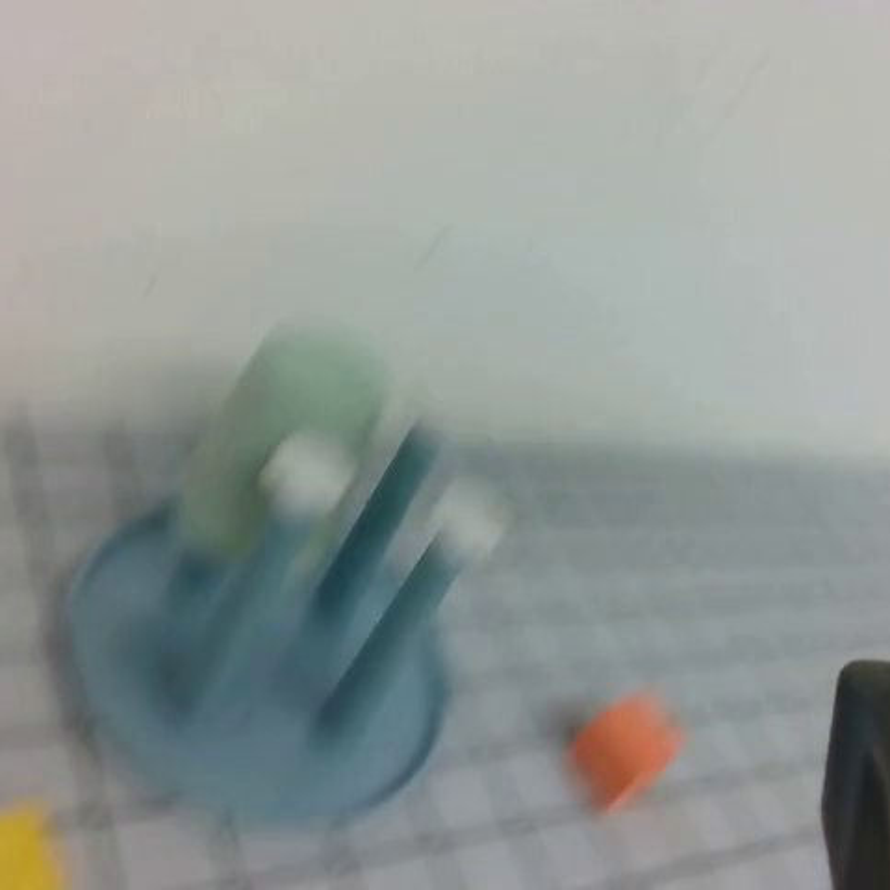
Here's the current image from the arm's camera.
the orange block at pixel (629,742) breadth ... 5.7 centimeters
